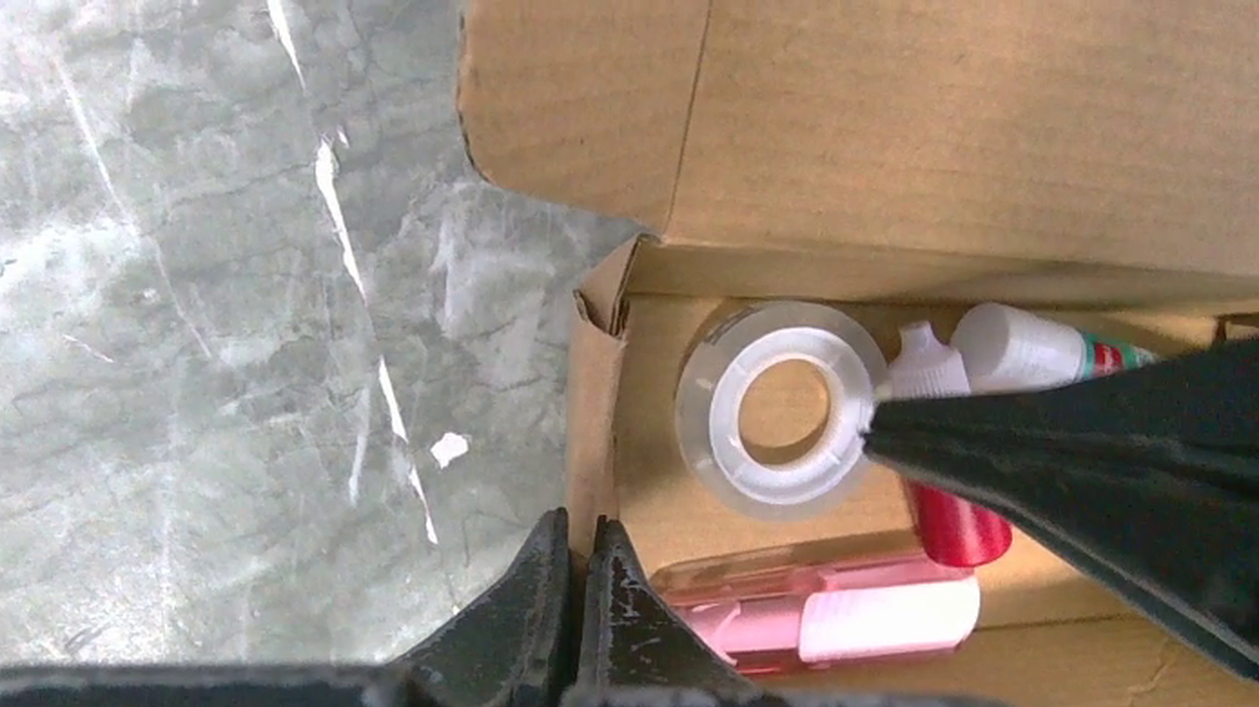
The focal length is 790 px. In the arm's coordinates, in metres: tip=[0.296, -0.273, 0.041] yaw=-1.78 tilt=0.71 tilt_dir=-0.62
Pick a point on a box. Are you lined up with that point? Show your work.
Box: pixel (1107, 162)
Spot straight below the gripper: (554, 489)
Error right in the image ≈ 0.071 m
Error up in the image ≈ 0.066 m
Image right, in the arm's axes = (cos(yaw), sin(yaw)) = (cos(-1.78), sin(-1.78)) = (-0.208, -0.978)
Image up, in the arm's axes = (-sin(yaw), cos(yaw)) = (0.978, -0.208)
Move = error right * image right + error up * image up = 0.071 * (-0.208, -0.978) + 0.066 * (0.978, -0.208) = (0.050, -0.083) m
Goal = tip + move = (0.296, -0.273) + (0.050, -0.083) = (0.346, -0.356) m
Distance to move = sqrt(0.050^2 + (-0.083)^2) = 0.097 m
Lined up (within 0.02 m)? 0.097 >= 0.02, so no
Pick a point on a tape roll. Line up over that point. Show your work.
Tape roll: pixel (775, 334)
Spot straight below the gripper: (554, 489)
Error right in the image ≈ 0.043 m
Error up in the image ≈ 0.036 m
Image right, in the arm's axes = (cos(yaw), sin(yaw)) = (cos(-1.78), sin(-1.78)) = (-0.208, -0.978)
Image up, in the arm's axes = (-sin(yaw), cos(yaw)) = (0.978, -0.208)
Move = error right * image right + error up * image up = 0.043 * (-0.208, -0.978) + 0.036 * (0.978, -0.208) = (0.026, -0.050) m
Goal = tip + move = (0.296, -0.273) + (0.026, -0.050) = (0.322, -0.323) m
Distance to move = sqrt(0.026^2 + (-0.050)^2) = 0.056 m
Lined up before the move (within 0.02 m)? 0.056 >= 0.02, so no
